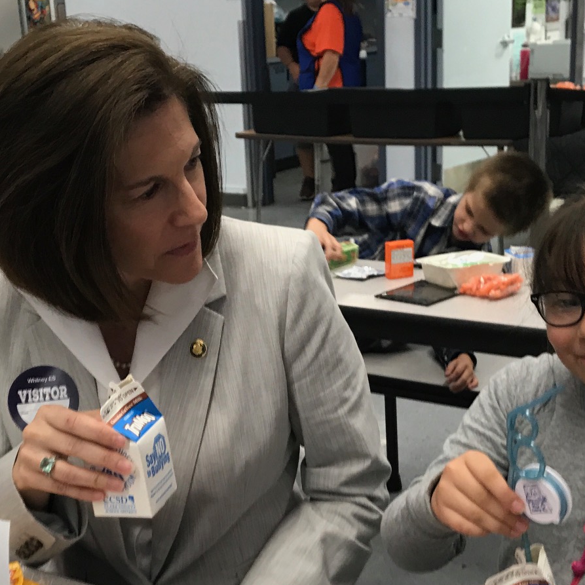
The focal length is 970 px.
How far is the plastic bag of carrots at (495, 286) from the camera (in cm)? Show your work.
Edge pixels: (458, 289), (523, 284)
Physical span ≈ 16.9 cm
Span in pixels = √((523 - 458)² + (289 - 284)²) = 65 px
Depth = focal length × physical span / span in pixels = 970 × 16.9 / 65 = 252.2 cm
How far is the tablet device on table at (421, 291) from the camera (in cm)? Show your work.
Edge pixels: (376, 296), (457, 292)
Physical span ≈ 21.0 cm
Span in pixels = √((457 - 376)² + (296 - 292)²) = 81 px
Depth = focal length × physical span / span in pixels = 970 × 21.0 / 81 = 251.5 cm
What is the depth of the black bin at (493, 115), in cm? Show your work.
Edge pixels: (446, 91), (529, 91)
Physical span ≈ 37.8 cm
Span in pixels = 529 - 446 = 83 px
Depth = focal length × physical span / span in pixels = 970 × 37.8 / 83 = 441.8 cm
